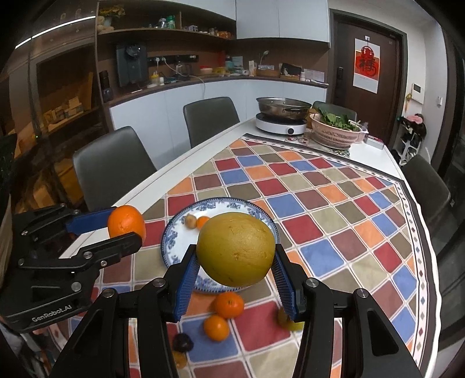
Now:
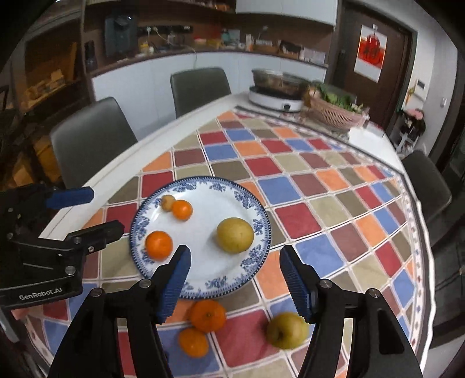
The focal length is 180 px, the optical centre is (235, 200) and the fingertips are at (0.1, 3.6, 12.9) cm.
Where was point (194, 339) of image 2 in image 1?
[217, 327]
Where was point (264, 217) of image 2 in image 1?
[273, 227]
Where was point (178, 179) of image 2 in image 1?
[200, 200]
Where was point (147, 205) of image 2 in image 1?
[174, 222]
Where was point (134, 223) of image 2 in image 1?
[164, 235]
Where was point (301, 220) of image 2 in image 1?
[305, 229]
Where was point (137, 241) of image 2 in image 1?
[167, 250]
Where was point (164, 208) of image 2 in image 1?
[189, 224]
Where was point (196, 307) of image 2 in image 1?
[220, 297]
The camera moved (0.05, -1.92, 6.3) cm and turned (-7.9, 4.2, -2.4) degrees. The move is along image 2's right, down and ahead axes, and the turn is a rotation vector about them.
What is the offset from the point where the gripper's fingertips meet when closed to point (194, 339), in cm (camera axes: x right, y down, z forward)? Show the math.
In image 1: (217, 327)
Lens distortion: too large to triangulate
Depth by eye ~ 14.4 cm
Right of the camera ~ -4.3 cm
Down from the camera ~ 14.7 cm
Offset = (right, down, depth) - fingertips = (-4.3, 14.7, 14.4) - (0.1, 3.6, 12.9) = (-4.4, 11.1, 1.5) cm
Between the fingers? no
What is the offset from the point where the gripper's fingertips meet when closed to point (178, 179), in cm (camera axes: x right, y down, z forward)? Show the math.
In image 1: (200, 200)
Lens distortion: small
With the camera's turn undone = (200, 200) rotated by (7.9, -4.2, 2.4) degrees = (186, 173)
Parallax in x = 186 - 178 = 8 px, too small to triangulate
Depth by eye ~ 32.2 cm
Right of the camera ~ -10.5 cm
Down from the camera ~ -4.0 cm
Offset = (right, down, depth) - fingertips = (-10.5, -4.0, 32.2) - (0.1, 3.6, 12.9) = (-10.6, -7.6, 19.3) cm
Between the fingers? no
